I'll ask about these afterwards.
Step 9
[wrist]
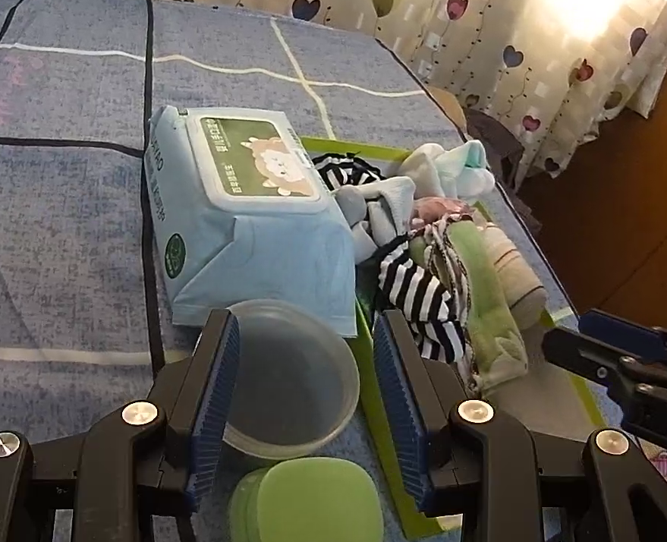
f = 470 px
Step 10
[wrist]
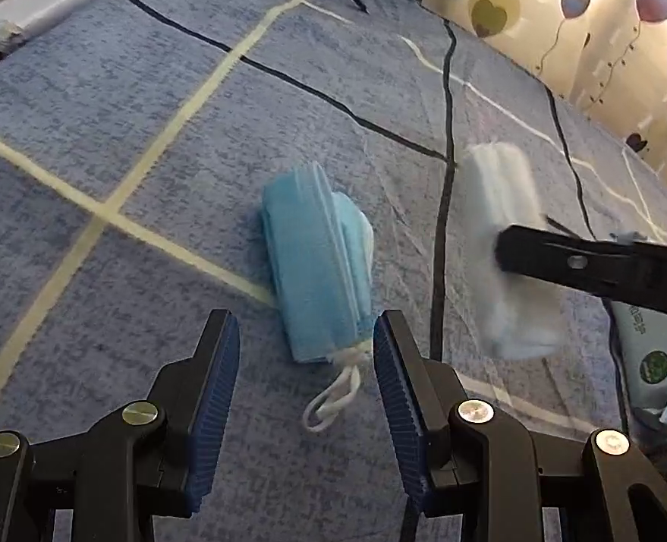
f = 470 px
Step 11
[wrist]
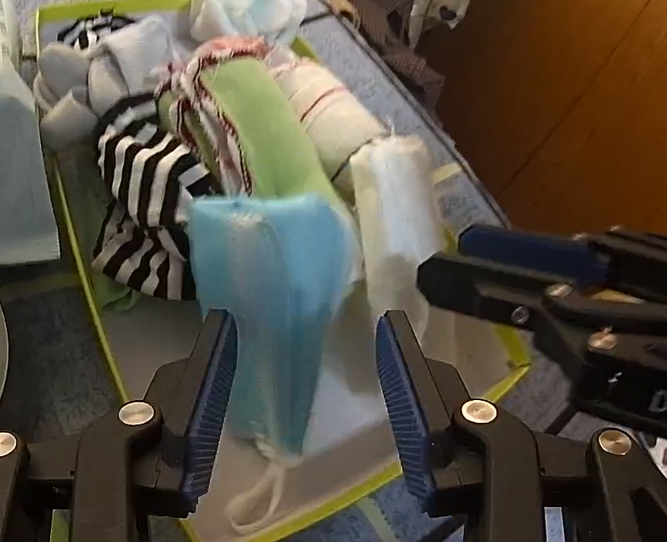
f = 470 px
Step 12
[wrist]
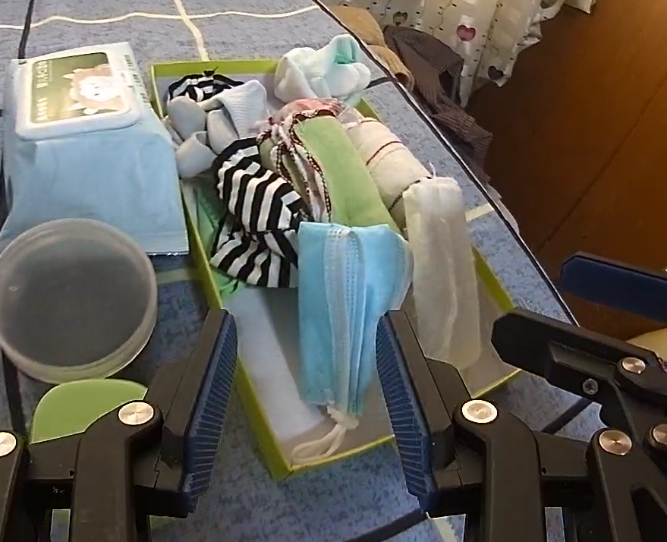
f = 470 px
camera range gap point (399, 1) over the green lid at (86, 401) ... 69 cm
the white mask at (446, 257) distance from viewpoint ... 23 cm
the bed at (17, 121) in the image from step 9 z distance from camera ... 28 cm
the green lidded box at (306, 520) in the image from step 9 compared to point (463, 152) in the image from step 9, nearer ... the green lidded box at (306, 520) in the image from step 9
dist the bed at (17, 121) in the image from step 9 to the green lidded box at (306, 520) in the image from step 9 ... 32 cm
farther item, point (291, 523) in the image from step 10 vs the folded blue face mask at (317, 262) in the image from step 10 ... the folded blue face mask at (317, 262) in the image from step 10
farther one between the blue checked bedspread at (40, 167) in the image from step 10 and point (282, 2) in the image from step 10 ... point (282, 2) in the image from step 10
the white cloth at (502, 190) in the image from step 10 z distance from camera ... 20 cm
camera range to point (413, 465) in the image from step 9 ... 8 cm
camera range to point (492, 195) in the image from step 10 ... 19 cm
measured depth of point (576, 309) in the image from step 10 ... 30 cm
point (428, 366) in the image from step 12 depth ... 10 cm
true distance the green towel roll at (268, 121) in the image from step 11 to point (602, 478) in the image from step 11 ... 16 cm
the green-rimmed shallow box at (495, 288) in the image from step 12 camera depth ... 26 cm
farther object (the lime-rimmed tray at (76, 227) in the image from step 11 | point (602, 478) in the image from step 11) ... the lime-rimmed tray at (76, 227) in the image from step 11
